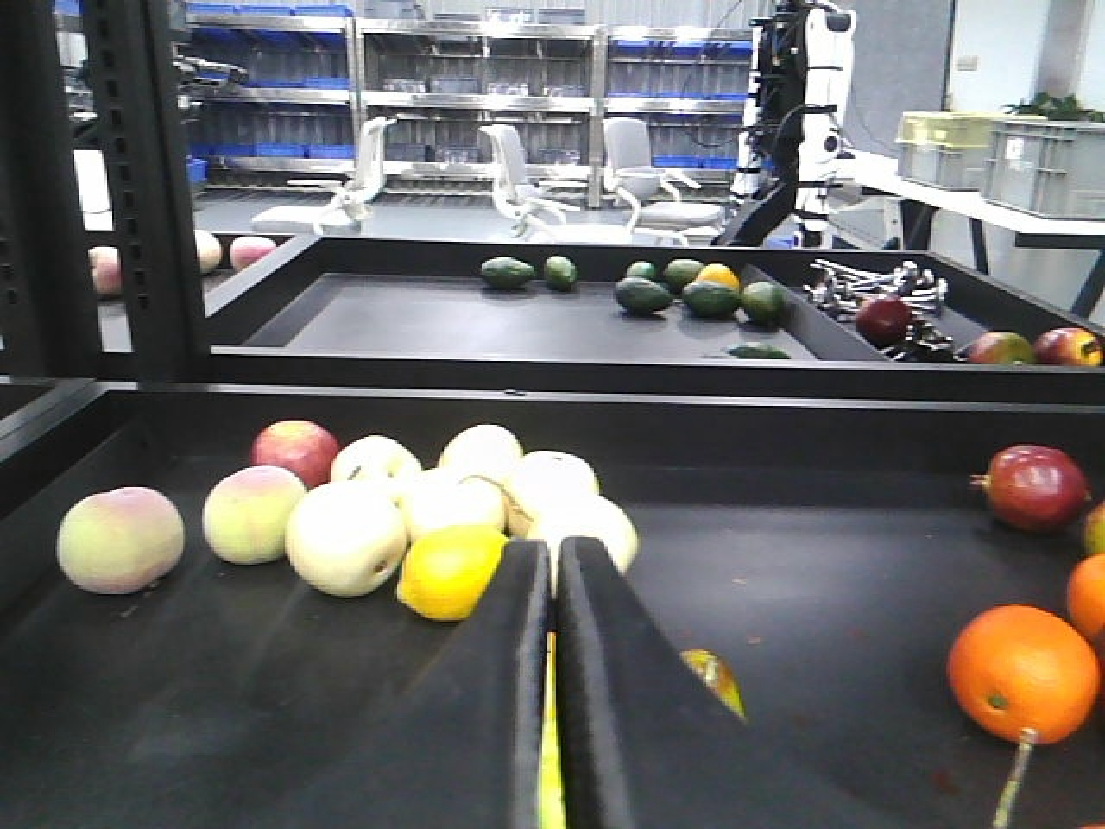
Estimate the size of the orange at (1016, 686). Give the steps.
Real span ≈ 8.1 cm
Edges: (993, 734), (1053, 614)
Span in the image = √((1053 - 993)² + (734 - 614)²) = 134 px
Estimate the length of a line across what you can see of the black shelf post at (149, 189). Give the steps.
Real span ≈ 7.9 cm
Edges: (112, 194), (189, 184)
Span in the image = √((189 - 112)² + (194 - 184)²) = 78 px
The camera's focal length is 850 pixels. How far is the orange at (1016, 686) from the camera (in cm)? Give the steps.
Depth = focal length × real span / span in the image = 850 × 8.1 / 134 = 51.4 cm
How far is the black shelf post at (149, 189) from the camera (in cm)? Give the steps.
Depth = focal length × real span / span in the image = 850 × 7.9 / 78 = 86.1 cm
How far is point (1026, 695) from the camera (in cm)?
48.7
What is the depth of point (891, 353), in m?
1.21
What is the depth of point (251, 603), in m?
0.63
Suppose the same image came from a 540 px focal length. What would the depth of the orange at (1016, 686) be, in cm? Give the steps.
Depth = focal length × real span / span in the image = 540 × 8.1 / 134 = 32.6 cm
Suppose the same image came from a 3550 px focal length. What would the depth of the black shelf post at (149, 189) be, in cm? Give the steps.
Depth = focal length × real span / span in the image = 3550 × 7.9 / 78 = 359.6 cm
